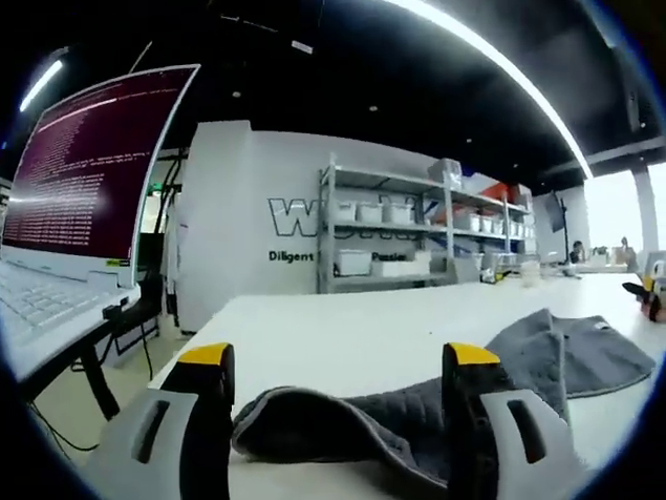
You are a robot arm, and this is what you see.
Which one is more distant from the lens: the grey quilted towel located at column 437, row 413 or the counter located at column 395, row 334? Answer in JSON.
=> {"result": "counter"}
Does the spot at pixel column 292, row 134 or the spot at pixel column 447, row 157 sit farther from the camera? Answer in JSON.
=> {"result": "spot at pixel column 447, row 157"}
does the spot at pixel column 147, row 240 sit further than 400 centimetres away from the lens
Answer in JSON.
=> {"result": false}
